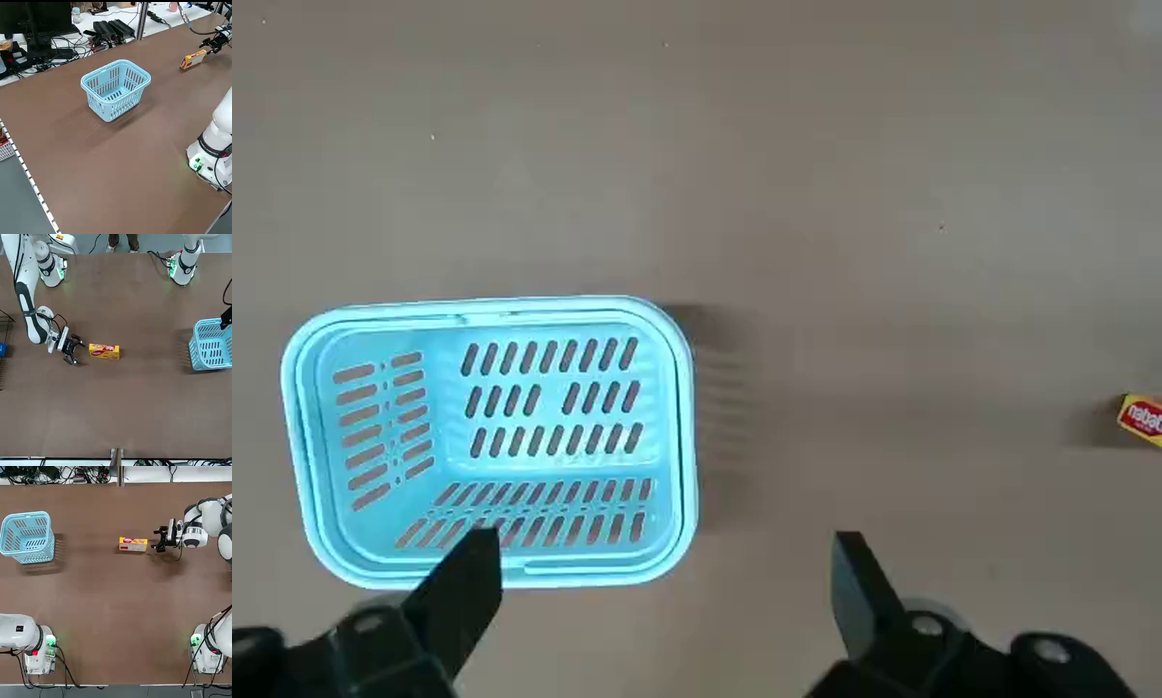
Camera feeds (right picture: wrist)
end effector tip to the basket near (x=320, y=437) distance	42.9 cm.
